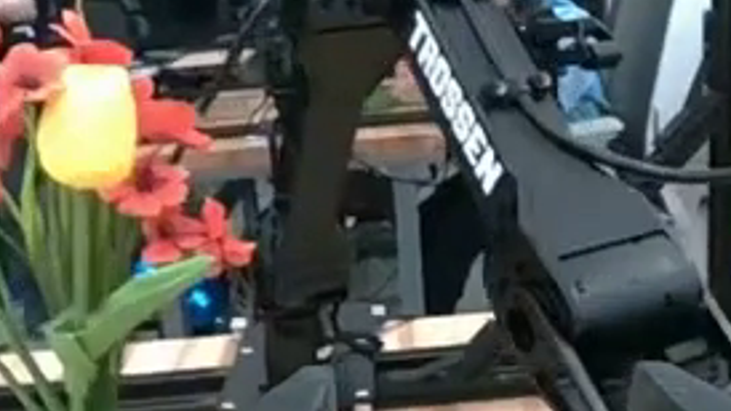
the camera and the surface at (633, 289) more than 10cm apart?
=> yes
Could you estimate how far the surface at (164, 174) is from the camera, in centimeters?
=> 39cm
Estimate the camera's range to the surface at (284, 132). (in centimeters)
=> 57cm
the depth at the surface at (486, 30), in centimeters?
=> 40cm
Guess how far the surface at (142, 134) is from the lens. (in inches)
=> 15in
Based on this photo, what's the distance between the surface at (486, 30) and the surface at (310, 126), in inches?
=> 7in
